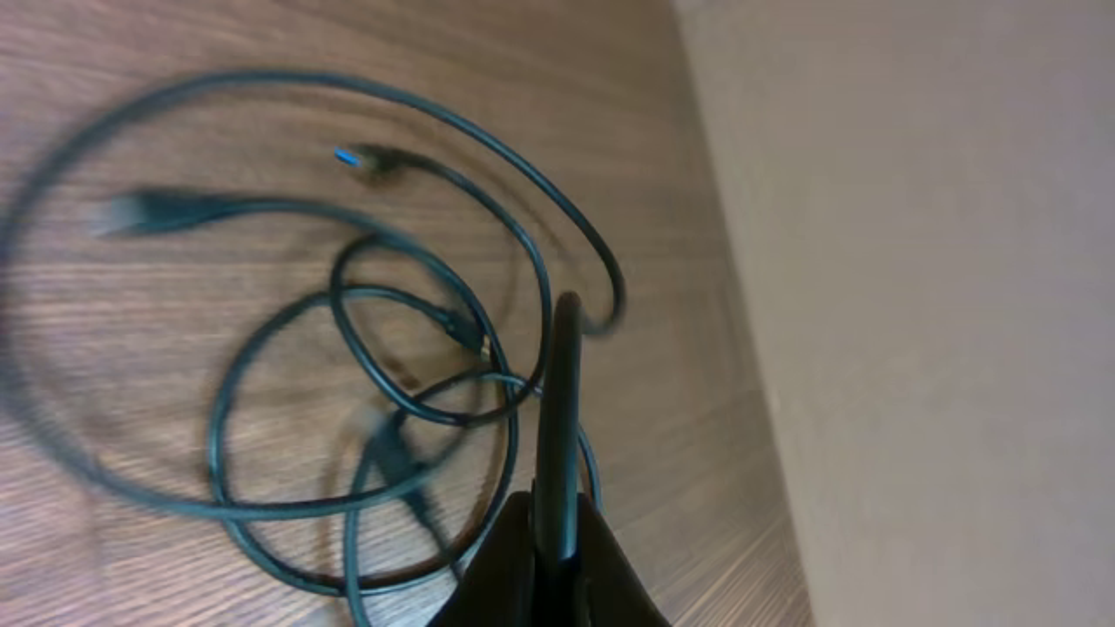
width of the small plug at pixel 157,209? Answer in centimetres. Number only.
1.7
How much distance separates the camera from the small plug at pixel 157,209? Answer in centimetres. Number only.
20.9
